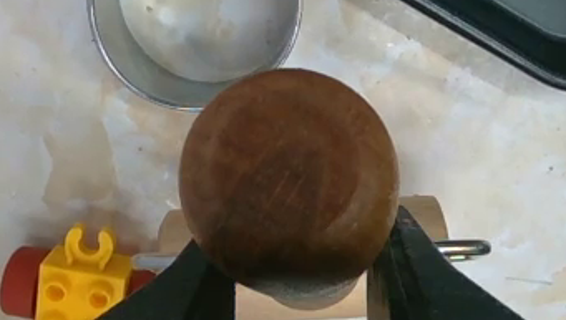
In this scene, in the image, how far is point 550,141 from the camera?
0.906ft

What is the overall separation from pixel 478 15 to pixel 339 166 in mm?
173

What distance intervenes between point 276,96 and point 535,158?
0.211m

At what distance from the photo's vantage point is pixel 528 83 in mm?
269

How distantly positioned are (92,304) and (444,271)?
0.620 ft

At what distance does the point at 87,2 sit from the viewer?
26.6 centimetres

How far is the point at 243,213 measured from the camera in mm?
95

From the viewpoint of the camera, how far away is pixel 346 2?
26.2 centimetres

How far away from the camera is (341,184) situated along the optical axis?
93 mm

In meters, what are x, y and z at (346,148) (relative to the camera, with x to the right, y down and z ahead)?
(0.008, -0.002, 0.093)

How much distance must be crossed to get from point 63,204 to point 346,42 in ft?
0.423

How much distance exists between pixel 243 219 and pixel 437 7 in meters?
0.165

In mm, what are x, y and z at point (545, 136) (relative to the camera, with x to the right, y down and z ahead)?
(103, -9, 276)

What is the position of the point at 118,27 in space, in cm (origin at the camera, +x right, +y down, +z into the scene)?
(-5.9, -4.8, 26.1)

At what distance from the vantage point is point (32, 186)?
0.289m

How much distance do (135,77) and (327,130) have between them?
175mm

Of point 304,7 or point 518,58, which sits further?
point 304,7

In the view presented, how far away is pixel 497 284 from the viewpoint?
29.6 centimetres

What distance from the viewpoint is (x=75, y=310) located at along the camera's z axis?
0.273 meters
